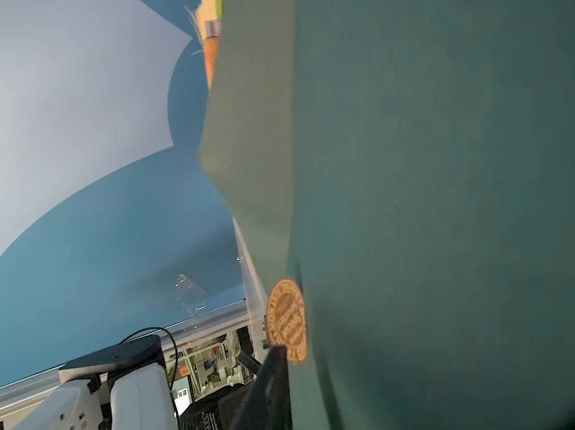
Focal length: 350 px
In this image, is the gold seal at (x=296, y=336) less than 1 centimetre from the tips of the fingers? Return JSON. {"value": false}
